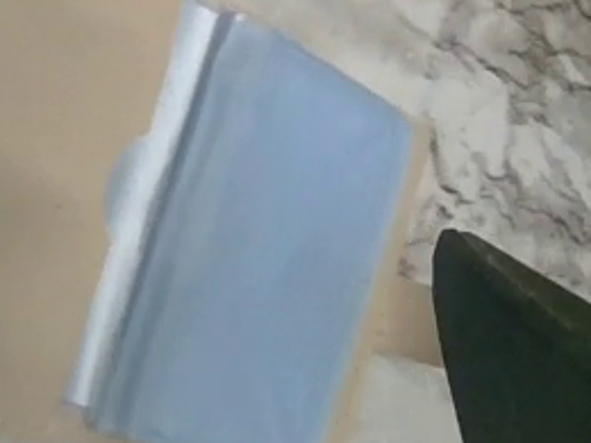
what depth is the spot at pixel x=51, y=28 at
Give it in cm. Around 17.8 centimeters.
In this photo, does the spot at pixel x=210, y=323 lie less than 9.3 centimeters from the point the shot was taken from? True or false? False
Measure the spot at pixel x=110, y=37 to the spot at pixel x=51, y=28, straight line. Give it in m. ~0.015 meters
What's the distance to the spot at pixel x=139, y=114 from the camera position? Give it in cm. Somewhere near 19.9 centimeters.
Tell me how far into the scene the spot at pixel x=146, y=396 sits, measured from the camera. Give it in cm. Roughly 20.8 centimeters from the viewpoint.
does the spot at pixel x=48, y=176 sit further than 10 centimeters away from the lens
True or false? True
